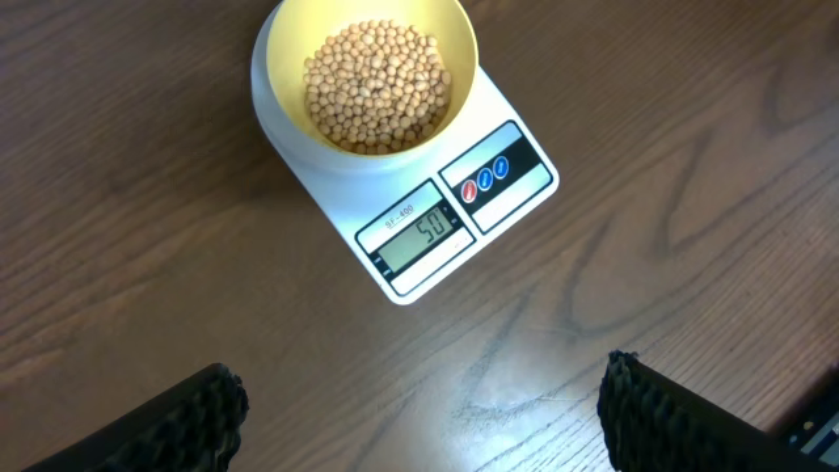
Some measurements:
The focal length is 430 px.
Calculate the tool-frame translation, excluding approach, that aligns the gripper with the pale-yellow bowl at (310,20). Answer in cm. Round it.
Left 7 cm / up 8 cm

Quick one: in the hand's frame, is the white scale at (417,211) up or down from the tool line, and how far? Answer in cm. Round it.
Down 4 cm

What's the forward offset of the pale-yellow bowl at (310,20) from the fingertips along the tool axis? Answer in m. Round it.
0.22 m

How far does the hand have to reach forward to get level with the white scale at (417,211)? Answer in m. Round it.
0.20 m

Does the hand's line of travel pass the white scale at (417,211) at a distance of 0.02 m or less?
No

